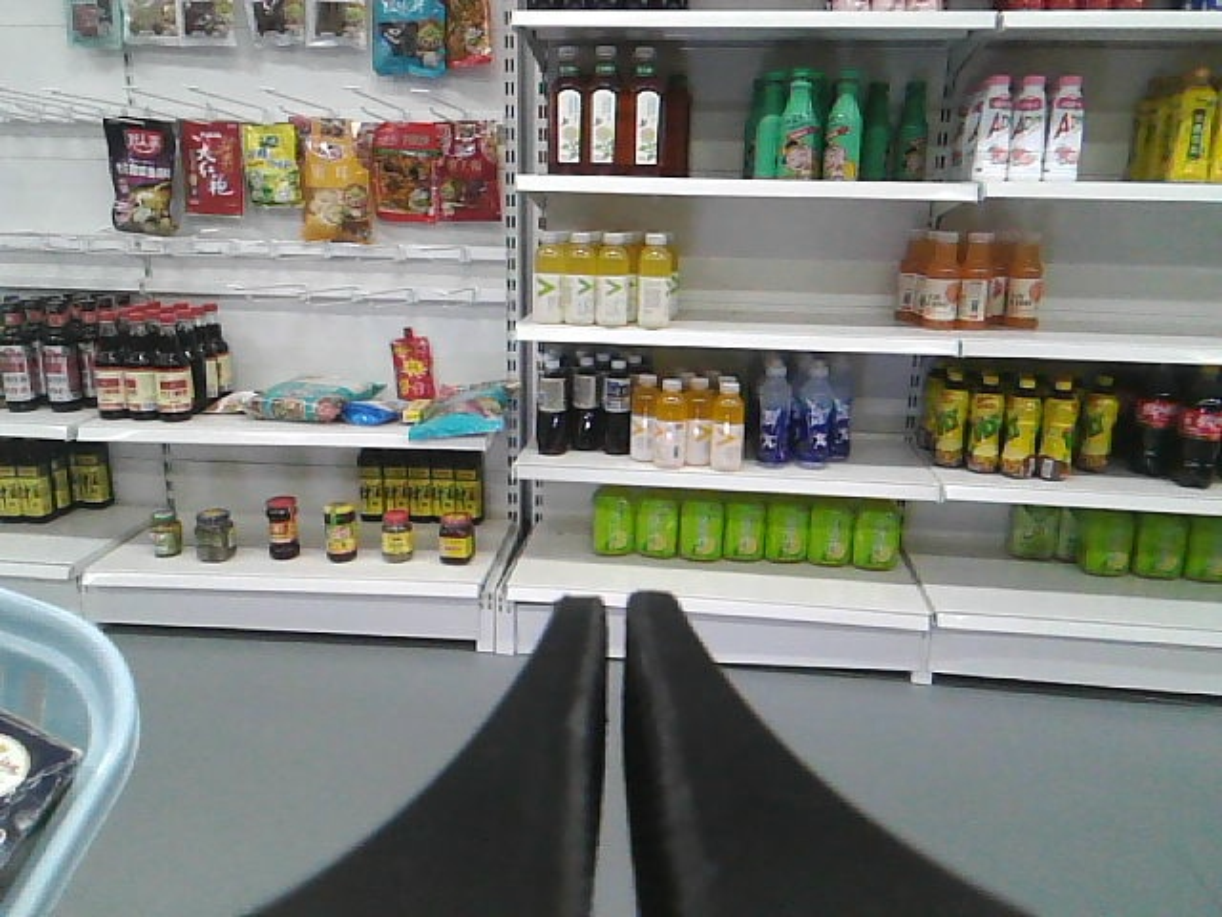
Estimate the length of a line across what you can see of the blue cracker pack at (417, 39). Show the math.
Actual size ~ 15.9 cm
Edges: (373, 39), (445, 39)
Size in pixels = 445 - 373 = 72 px
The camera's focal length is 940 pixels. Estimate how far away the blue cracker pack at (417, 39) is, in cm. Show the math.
Depth = focal length * actual size / size in pixels = 940 * 15.9 / 72 = 207.6 cm
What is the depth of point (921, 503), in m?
2.16
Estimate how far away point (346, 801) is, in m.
1.58
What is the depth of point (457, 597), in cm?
198.8
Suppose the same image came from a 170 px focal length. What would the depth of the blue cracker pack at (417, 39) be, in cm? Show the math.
Depth = focal length * actual size / size in pixels = 170 * 15.9 / 72 = 37.5 cm
